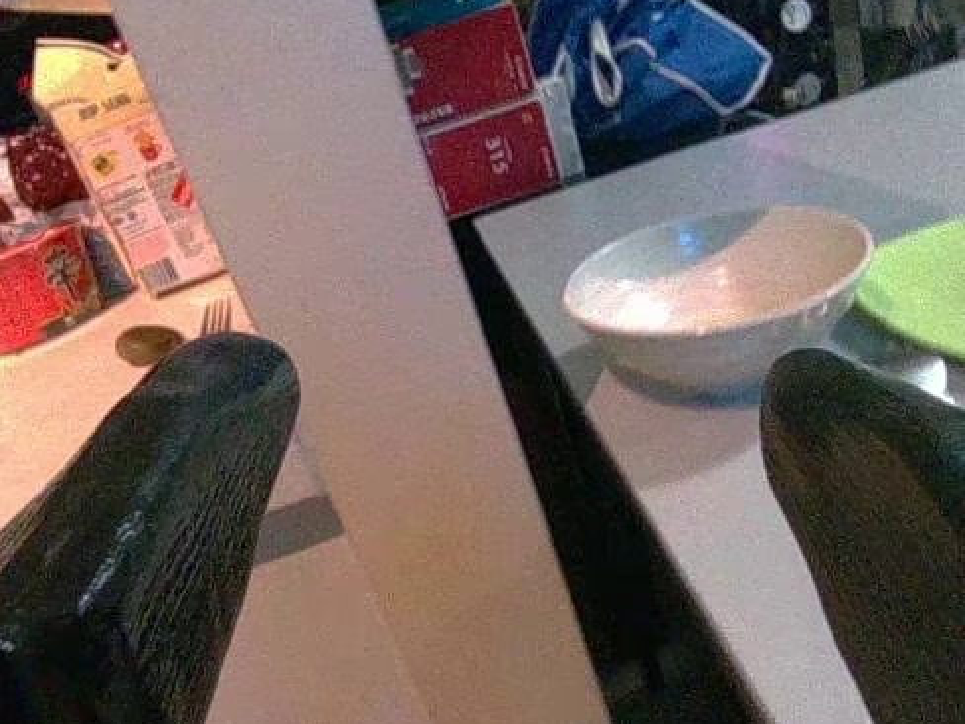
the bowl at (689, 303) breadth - 0.131 meters
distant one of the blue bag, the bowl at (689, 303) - the blue bag
